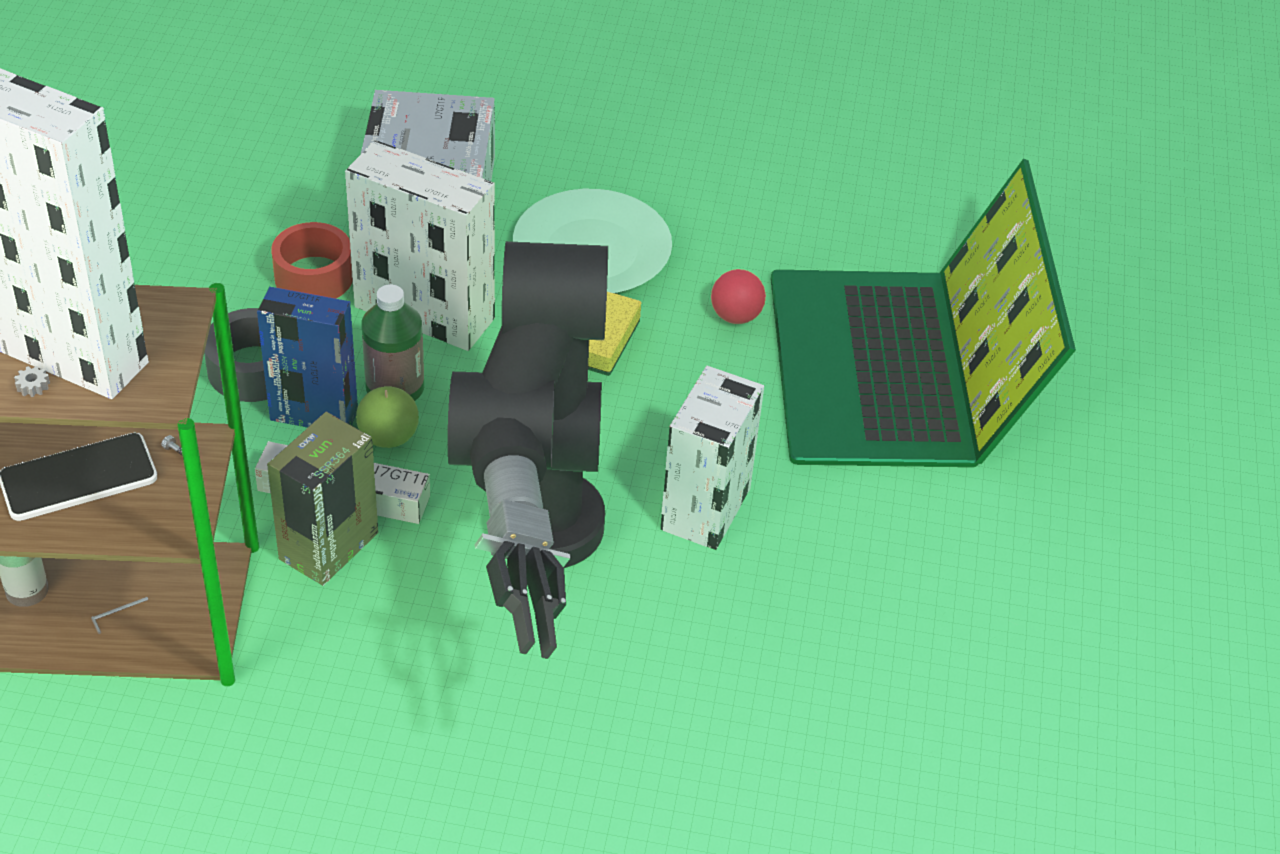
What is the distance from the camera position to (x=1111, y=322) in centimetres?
250.4

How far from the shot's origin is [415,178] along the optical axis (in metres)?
2.29

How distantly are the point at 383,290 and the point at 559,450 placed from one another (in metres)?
0.33

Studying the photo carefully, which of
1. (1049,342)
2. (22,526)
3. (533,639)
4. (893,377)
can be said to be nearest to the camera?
(533,639)

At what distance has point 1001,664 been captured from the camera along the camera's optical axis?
212.9 cm

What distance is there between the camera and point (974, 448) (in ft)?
7.63

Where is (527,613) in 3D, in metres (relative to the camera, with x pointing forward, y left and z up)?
(1.838, 0.103, -0.170)

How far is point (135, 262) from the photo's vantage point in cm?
248.9

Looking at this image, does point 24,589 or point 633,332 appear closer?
point 24,589

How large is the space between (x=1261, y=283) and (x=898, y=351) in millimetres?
508

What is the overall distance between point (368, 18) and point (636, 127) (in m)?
0.44

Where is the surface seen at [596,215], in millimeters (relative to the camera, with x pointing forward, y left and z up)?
(2585, 56, 272)

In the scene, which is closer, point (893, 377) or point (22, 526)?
point (22, 526)

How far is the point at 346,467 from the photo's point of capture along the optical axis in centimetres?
207.9

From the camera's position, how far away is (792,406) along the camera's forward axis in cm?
235.9

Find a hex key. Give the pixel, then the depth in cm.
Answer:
(113, 611), 210.5 cm

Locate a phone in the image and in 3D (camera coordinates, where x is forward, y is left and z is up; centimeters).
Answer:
(77, 476), at (197.5, 55.2, -4.9)

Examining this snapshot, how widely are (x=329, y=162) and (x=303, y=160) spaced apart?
0.03 meters

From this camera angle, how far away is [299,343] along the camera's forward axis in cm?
221.3
